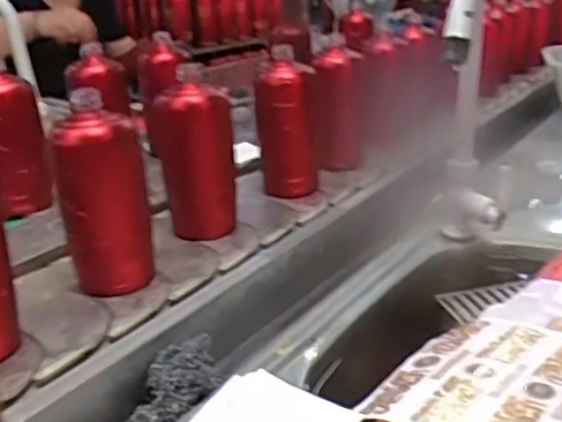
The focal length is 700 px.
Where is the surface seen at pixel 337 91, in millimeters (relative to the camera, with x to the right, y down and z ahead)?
(80, -169, 988)

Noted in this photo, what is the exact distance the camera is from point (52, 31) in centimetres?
142.2

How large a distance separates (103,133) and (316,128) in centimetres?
45.2

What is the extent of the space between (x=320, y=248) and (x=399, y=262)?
97mm

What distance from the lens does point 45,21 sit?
141.3 centimetres

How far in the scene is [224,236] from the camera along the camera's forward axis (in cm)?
78.3

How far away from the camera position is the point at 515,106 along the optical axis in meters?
1.475

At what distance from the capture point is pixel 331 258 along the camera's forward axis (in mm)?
835

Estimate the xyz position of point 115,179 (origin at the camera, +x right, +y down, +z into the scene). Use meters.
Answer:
(-0.152, -0.029, 0.646)

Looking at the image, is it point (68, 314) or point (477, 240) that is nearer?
point (68, 314)

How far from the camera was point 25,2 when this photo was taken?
65.29 inches

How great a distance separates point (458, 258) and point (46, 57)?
1.009 m

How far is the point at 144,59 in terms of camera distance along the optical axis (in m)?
1.025

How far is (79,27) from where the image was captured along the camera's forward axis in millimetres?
1434

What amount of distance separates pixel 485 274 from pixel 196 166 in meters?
0.361

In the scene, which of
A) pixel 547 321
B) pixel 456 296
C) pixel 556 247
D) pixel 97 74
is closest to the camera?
pixel 547 321

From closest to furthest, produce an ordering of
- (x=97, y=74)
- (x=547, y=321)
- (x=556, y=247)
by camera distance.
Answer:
(x=547, y=321) < (x=556, y=247) < (x=97, y=74)

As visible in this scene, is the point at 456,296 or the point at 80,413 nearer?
the point at 80,413

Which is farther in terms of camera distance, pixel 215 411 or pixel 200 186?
pixel 200 186

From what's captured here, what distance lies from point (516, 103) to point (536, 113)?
0.310ft

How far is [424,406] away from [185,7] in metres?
1.646

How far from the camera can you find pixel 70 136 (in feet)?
2.035

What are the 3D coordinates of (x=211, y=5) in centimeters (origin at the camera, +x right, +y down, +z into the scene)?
(-20.6, -61.4, 209.6)
